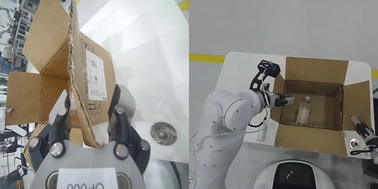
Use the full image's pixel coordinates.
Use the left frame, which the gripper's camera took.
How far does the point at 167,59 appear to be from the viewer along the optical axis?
0.210 m

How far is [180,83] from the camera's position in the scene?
0.194 metres

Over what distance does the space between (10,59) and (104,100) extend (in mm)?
5967

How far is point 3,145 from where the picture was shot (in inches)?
136.43

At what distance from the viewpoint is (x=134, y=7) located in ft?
0.855

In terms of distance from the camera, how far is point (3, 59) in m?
3.892

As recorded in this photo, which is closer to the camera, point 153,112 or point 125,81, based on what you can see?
point 153,112

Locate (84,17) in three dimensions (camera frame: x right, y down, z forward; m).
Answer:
(-0.184, -1.368, 1.414)

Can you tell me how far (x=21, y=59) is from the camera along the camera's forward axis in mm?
4131

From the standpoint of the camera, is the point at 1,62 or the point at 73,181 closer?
the point at 73,181

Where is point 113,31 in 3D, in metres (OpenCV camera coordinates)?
(0.072, -0.239, 0.314)

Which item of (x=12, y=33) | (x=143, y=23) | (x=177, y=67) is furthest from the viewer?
(x=12, y=33)

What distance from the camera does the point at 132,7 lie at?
266 mm

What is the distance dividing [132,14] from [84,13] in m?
1.678

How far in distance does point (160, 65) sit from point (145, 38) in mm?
97

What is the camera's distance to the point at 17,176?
1.701 metres

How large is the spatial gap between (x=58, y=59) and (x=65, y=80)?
0.196 metres
